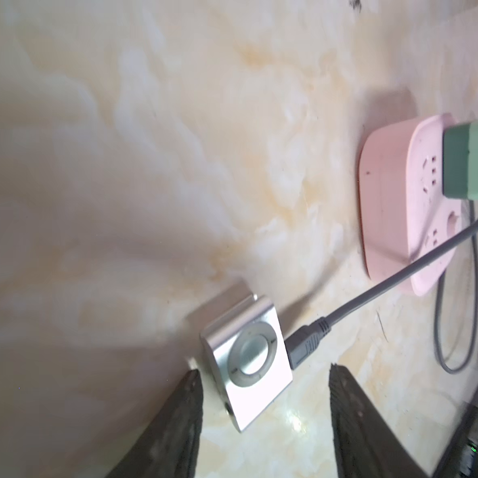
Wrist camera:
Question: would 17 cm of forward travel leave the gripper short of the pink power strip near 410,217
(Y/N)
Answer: N.

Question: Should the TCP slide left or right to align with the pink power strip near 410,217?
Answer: From what I can see, right.

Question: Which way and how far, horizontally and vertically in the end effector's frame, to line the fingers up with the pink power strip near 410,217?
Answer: It's 7.8 cm right and 3.0 cm up in the gripper's frame.

